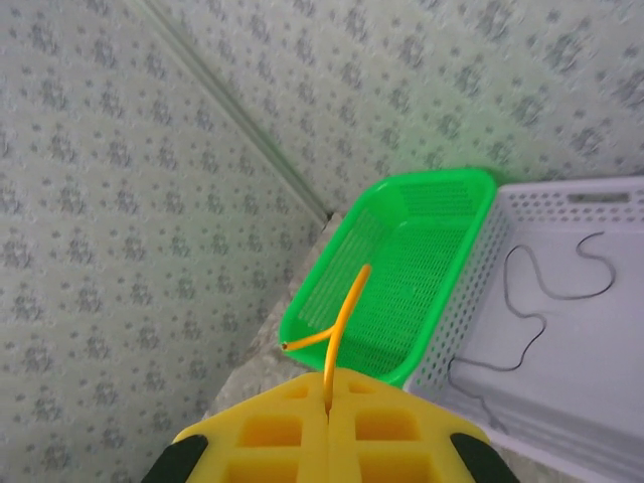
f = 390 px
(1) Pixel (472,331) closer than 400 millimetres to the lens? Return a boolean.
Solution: false
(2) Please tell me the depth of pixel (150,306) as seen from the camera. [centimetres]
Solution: around 74.9 centimetres
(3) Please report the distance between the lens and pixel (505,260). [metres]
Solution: around 0.555 metres
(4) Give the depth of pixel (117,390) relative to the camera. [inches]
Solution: around 28.1 inches
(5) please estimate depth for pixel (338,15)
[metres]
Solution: around 0.549 metres
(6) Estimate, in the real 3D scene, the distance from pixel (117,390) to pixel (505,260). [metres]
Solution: around 0.702 metres
